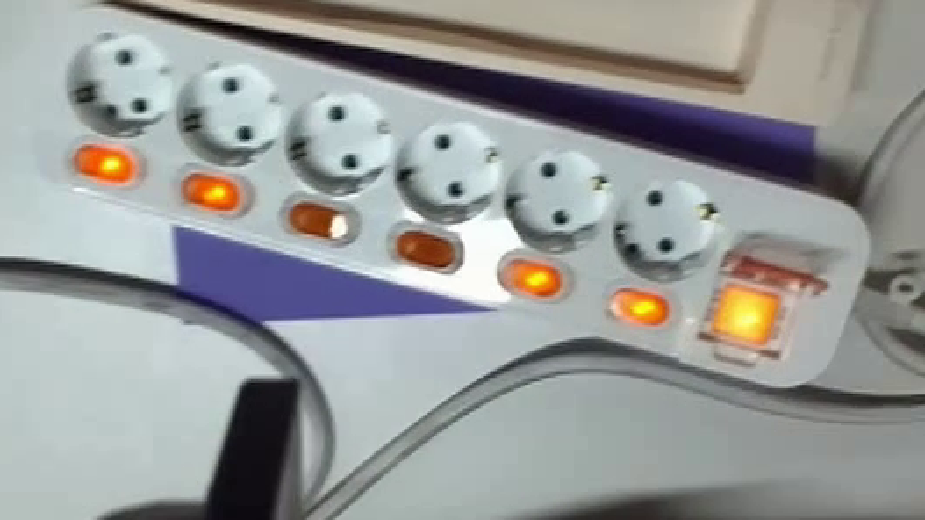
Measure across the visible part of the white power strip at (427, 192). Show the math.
Actual span ≈ 30.6 cm
Endpoints: (56, 93), (851, 306)
Apparent span = √((851 − 56)² + (306 − 93)²) = 823 px
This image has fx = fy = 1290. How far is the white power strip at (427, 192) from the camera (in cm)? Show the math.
Distance from the camera = focal length × actual span ÷ apparent span = 1290 × 30.6 ÷ 823 = 48.0 cm
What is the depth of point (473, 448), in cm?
54.3
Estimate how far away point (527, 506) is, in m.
0.549
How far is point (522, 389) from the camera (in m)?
0.535
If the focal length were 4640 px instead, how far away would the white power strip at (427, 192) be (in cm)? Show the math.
Distance from the camera = focal length × actual span ÷ apparent span = 4640 × 30.6 ÷ 823 = 172.5 cm
